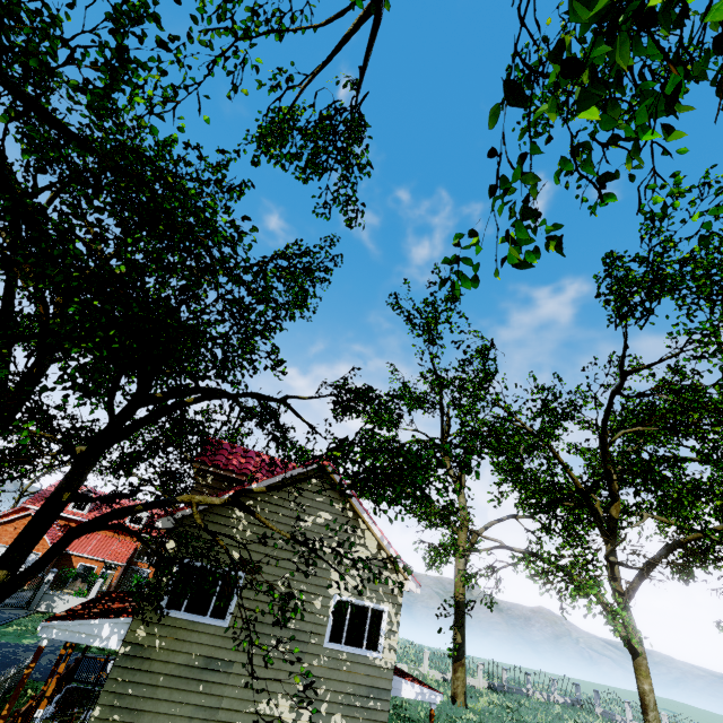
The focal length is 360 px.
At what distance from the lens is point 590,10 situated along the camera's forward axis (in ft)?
8.21

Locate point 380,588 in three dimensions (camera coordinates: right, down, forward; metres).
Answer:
(0.65, 7.85, 12.53)

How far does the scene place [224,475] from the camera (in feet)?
41.5

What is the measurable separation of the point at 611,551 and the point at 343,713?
1413cm

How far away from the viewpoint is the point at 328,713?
34.6 ft

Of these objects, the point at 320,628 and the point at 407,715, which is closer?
the point at 320,628

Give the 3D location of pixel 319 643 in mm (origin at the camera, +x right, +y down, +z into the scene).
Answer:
(-1311, 8723, 11188)

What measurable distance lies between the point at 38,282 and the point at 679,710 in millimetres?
106151

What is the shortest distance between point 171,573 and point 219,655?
3.97m

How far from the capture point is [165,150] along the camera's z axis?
13406 millimetres

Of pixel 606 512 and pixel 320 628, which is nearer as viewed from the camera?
pixel 320 628

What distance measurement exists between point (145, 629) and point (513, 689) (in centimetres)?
4205

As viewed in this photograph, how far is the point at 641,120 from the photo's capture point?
298 centimetres

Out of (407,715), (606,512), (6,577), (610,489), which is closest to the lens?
(6,577)

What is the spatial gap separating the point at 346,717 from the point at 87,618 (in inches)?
308

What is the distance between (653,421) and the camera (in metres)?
18.7

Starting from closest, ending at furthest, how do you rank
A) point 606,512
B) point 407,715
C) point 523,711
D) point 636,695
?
1. point 407,715
2. point 606,512
3. point 523,711
4. point 636,695

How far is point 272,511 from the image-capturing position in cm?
1231

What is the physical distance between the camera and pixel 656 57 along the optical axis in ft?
14.2

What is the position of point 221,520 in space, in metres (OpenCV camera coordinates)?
(-4.50, 5.11, 11.65)

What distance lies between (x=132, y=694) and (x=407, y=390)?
99.6 feet

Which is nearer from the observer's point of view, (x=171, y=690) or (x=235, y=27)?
(x=171, y=690)

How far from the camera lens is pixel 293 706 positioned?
10320mm
